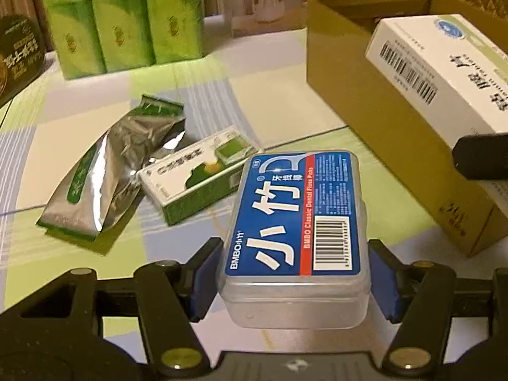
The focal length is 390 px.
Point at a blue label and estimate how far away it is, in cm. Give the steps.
Location: (296, 233)
Edges: (236, 214), (356, 212)
Apparent span = √((356 − 236)² + (214 − 212)²) = 120 px
Real span ≈ 4.5 cm
Distance = focal length × real span ÷ apparent span = 390 × 4.5 ÷ 120 = 14.6 cm
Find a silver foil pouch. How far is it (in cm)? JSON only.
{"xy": [116, 165], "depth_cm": 34.2}
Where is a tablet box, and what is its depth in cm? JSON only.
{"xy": [466, 81], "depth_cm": 17.1}
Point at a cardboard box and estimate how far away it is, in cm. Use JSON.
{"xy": [388, 112], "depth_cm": 36.7}
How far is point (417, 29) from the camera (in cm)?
19.6
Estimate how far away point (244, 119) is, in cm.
46.8
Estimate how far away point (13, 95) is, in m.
0.509
